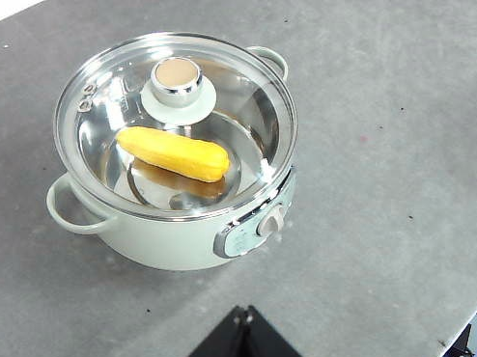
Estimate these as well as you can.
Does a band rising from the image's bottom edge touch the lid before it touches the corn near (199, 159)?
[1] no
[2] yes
1
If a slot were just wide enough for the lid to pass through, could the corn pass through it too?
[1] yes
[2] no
1
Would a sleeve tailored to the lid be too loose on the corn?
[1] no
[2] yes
2
